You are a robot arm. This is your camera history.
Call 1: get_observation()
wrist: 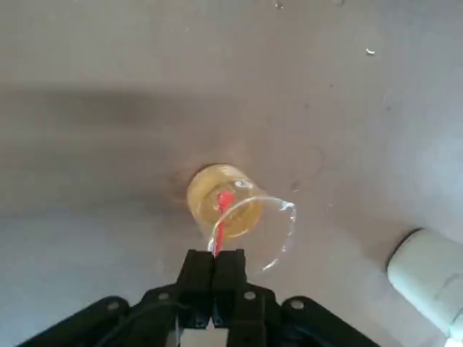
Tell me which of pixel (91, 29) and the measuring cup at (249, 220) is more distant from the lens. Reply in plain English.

Comparing the measuring cup at (249, 220) and pixel (91, 29), the more distant object is the measuring cup at (249, 220).

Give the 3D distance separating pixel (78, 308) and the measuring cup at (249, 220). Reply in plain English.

The actual distance between pixel (78, 308) and the measuring cup at (249, 220) is close to 21.6 cm.

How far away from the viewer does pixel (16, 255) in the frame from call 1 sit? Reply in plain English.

Along the camera's viewing axis, pixel (16, 255) in the frame from call 1 is 26.3 cm out.

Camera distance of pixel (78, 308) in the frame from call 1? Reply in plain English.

The camera depth at pixel (78, 308) in the frame from call 1 is 30.9 cm.

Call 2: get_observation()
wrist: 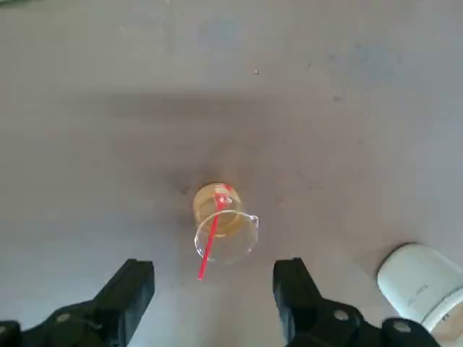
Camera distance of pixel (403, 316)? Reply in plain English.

The distance from the camera to pixel (403, 316) comes out to 47.9 cm.

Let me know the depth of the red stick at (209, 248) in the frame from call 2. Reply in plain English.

The red stick at (209, 248) in the frame from call 2 lies at roughly 35.7 cm from the camera.

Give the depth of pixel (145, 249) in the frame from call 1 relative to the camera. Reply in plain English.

The camera is separated from pixel (145, 249) in the frame from call 1 by 30.9 cm.

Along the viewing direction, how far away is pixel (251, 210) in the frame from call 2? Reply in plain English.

From where the picture was taken, pixel (251, 210) in the frame from call 2 is about 44.3 cm away.

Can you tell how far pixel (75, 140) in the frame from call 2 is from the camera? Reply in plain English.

The distance from the camera to pixel (75, 140) in the frame from call 2 is 35.8 cm.

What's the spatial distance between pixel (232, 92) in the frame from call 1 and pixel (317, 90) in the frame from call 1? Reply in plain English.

The direct distance between pixel (232, 92) in the frame from call 1 and pixel (317, 90) in the frame from call 1 works out to 10.0 cm.

